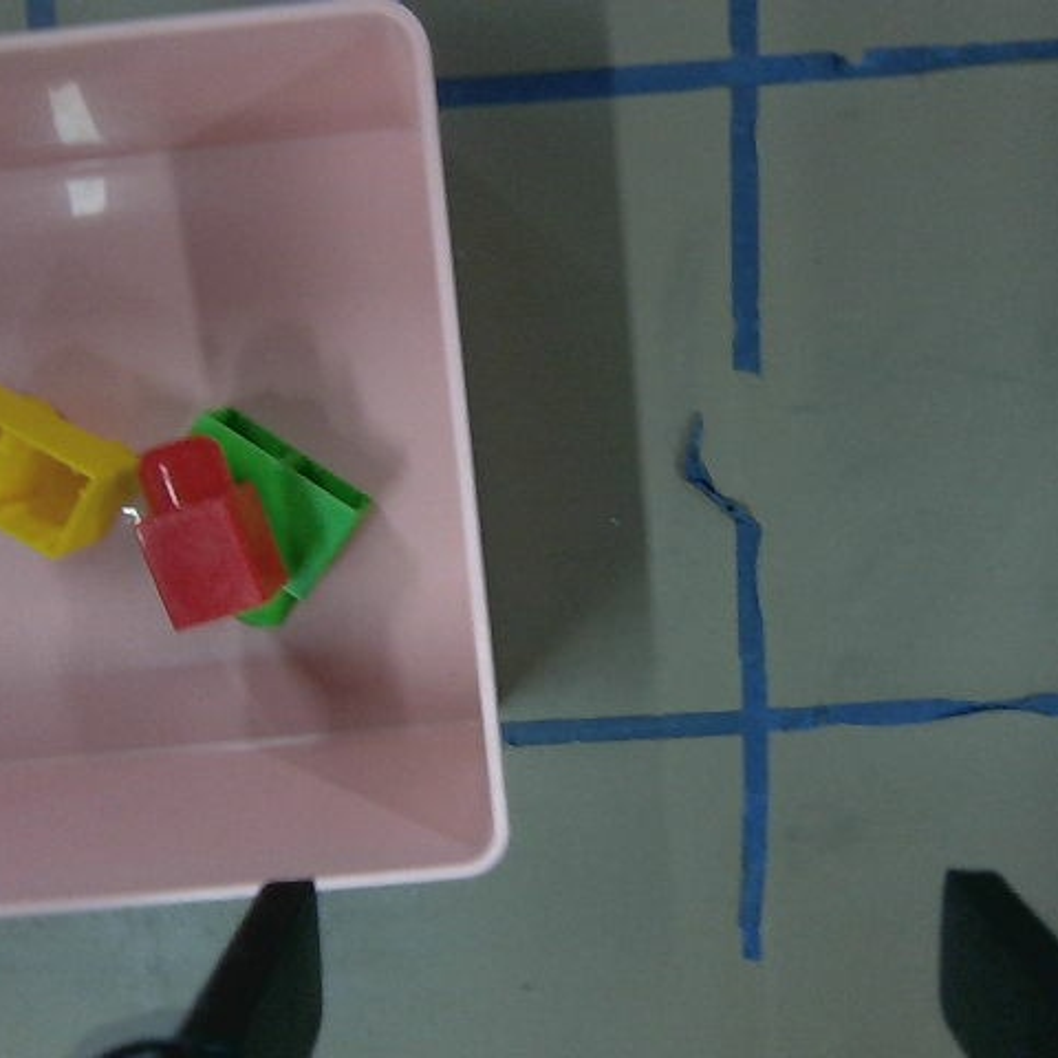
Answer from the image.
**which way should the red block at pixel (203, 534) move sideways to be horizontally centered in the image? one word please.**
right

**Is the red block at pixel (203, 534) too wide to fit in a gripper that opens to 0.66 inches? (yes/no)**
yes

**Should the green block at pixel (316, 508) be moved right or left so that it lands in the horizontal middle of the photo?**
right

